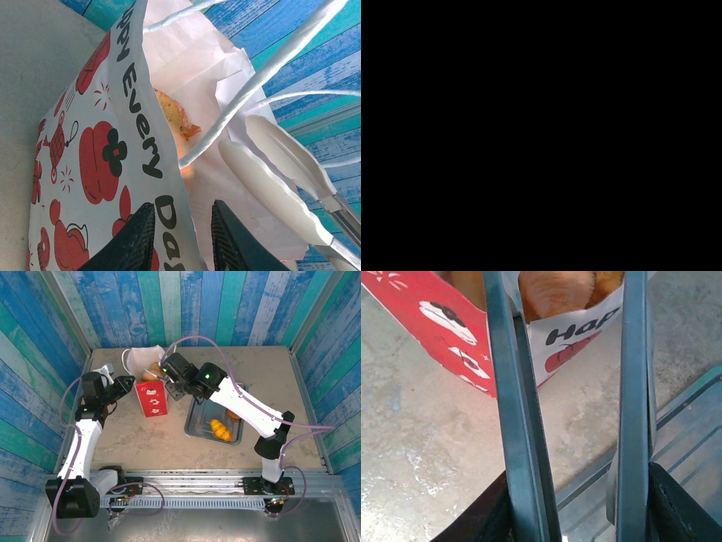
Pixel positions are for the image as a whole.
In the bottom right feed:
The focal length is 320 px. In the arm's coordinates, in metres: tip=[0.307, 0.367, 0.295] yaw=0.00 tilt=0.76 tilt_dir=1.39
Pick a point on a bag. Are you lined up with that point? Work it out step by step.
Bag: pixel (399, 283)
Where the gripper would land if lowered straight down: (542, 463)
Gap right in the image ≈ -0.083 m
Gap up in the image ≈ 0.090 m
Image right, in the arm's axes = (cos(yaw), sin(yaw)) = (cos(0.00), sin(0.00)) = (1.000, 0.000)
Image up, in the arm's axes = (-sin(yaw), cos(yaw)) = (0.000, 1.000)
Move = gap right · image right + gap up · image up = -0.083 · (1.000, 0.000) + 0.090 · (0.000, 1.000) = (-0.083, 0.090) m
Goal = tip + move = (0.307, 0.367) + (-0.083, 0.090) = (0.224, 0.457) m
Distance to move = √((-0.083)² + 0.090²) = 0.122 m
Lined up (within 0.02 m)? 0.122 ≥ 0.02, so no
